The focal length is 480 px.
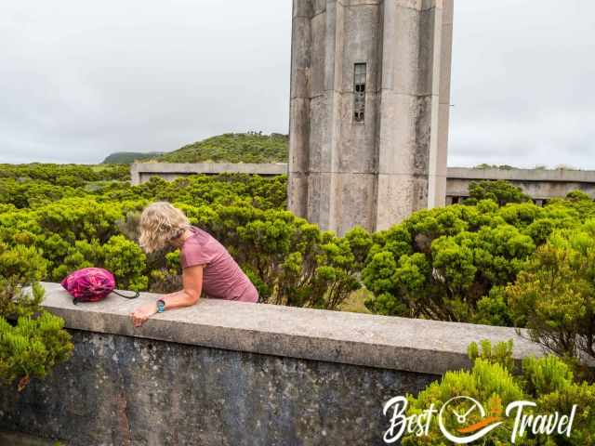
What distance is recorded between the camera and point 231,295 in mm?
3936

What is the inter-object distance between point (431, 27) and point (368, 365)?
9683mm

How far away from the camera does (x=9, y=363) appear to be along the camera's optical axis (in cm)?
273

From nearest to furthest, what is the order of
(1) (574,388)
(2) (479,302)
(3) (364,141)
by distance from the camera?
(1) (574,388) → (2) (479,302) → (3) (364,141)

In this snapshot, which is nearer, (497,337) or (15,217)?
(497,337)

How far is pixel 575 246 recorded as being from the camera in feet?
8.14

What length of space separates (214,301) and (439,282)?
3012mm

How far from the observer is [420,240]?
6.36 meters

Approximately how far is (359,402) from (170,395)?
1249mm

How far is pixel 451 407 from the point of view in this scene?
182 centimetres

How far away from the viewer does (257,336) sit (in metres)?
2.96

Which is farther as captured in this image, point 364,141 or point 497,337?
point 364,141

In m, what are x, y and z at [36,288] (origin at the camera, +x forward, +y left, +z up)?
(3.12, 1.69, -0.42)

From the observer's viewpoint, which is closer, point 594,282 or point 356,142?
point 594,282

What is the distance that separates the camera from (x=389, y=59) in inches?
411

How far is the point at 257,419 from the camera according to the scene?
2996mm

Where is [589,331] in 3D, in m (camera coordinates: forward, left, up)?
(2.34, -1.43, -0.53)

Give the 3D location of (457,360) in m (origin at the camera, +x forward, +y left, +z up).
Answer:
(2.63, -0.88, -0.75)

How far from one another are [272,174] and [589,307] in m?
23.4

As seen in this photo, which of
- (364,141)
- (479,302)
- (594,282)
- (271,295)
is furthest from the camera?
(364,141)

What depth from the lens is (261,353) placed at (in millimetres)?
2979

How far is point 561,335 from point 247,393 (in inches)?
71.2

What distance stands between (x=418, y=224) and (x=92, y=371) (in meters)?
4.33
